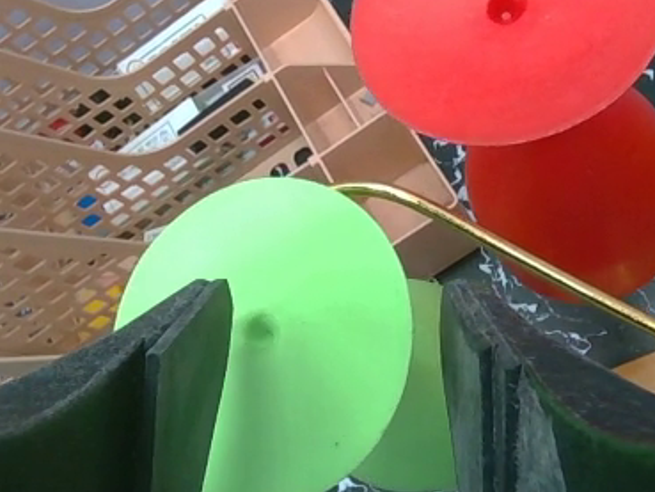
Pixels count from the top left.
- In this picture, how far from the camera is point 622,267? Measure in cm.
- approx. 25.0 cm
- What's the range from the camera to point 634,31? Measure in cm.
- approx. 13.9 cm
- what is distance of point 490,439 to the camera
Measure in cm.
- approx. 10.9 cm
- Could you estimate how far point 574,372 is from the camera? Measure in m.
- approx. 0.091 m
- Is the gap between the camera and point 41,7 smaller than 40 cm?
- no
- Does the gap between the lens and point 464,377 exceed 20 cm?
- no
